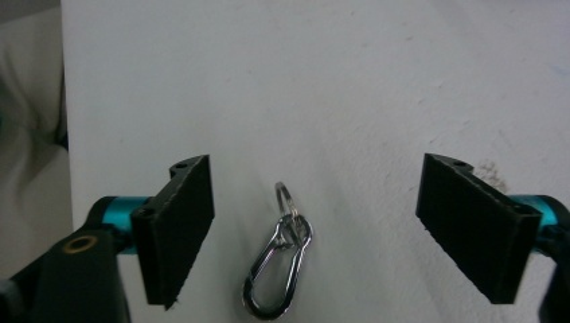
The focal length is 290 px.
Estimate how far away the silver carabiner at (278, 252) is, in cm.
13.4
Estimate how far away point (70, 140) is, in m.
0.163
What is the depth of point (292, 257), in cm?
13.9
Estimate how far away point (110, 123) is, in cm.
16.9
